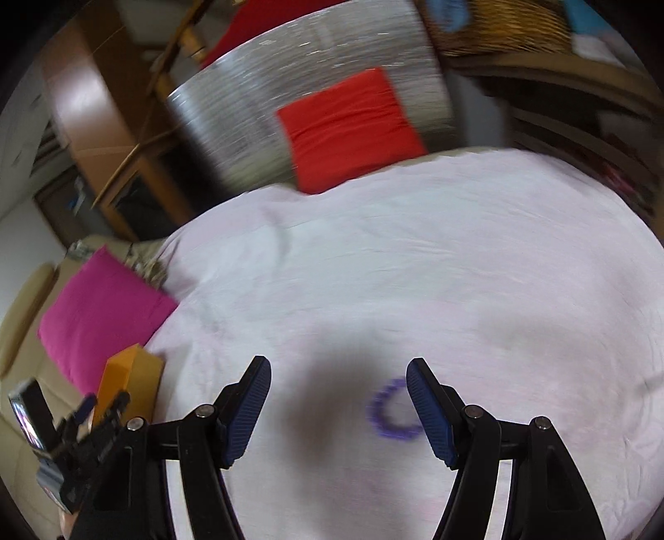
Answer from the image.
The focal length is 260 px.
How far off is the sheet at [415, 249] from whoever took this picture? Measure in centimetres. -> 31.6 cm
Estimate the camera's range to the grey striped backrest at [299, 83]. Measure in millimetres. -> 665 mm
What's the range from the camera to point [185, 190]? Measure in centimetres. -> 83.4 cm
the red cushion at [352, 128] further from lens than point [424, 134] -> Nope
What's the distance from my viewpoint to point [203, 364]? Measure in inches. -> 13.4 in
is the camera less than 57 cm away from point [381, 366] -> Yep
